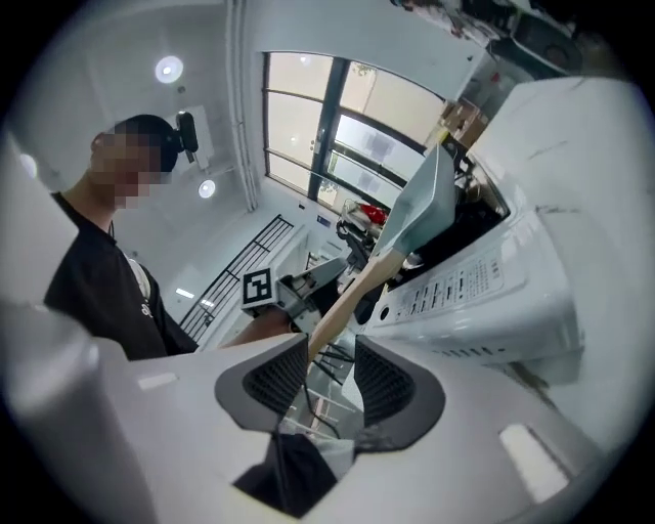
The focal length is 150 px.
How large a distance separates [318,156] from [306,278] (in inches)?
146.12

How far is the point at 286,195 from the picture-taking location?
14.124 ft

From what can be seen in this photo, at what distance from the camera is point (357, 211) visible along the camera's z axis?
3.403 metres

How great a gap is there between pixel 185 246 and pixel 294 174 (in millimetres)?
4063

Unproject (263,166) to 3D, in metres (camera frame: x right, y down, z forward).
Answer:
(-1.999, -2.815, 4.069)

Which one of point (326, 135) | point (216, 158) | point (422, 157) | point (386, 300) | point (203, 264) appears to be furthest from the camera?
point (203, 264)

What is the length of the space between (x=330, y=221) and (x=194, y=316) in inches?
184.77

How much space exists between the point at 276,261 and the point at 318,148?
3.120m

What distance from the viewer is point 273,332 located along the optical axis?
21.9cm

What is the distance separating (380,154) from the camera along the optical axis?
8.404 feet

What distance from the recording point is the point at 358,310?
1.350m

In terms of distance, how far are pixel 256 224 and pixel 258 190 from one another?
114.8 centimetres

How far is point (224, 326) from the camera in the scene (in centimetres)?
332.7

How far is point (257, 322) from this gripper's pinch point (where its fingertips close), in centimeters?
16.6

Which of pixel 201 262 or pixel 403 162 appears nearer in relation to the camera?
pixel 403 162

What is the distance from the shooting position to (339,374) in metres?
1.918

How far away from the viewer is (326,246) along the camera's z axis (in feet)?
16.783

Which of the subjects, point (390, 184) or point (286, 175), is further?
point (286, 175)

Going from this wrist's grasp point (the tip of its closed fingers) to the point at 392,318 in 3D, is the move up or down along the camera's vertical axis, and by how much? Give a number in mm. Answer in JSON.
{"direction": "down", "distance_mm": 24}

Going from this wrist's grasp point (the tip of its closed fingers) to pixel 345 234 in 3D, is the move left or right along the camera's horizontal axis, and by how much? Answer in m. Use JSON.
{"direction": "right", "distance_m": 0.145}

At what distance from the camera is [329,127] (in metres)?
2.542

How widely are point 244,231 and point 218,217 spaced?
113.1 cm

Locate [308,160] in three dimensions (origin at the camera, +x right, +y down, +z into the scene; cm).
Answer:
(-51.8, -243.9, 341.2)

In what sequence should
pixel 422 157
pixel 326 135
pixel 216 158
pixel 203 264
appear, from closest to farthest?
pixel 422 157 < pixel 326 135 < pixel 216 158 < pixel 203 264

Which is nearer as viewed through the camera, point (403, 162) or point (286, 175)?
point (403, 162)

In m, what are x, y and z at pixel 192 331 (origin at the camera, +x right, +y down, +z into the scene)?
(-3.773, 1.984, 3.221)

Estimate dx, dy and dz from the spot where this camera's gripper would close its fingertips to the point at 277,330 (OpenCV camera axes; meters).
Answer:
(-0.073, 0.056, 0.113)
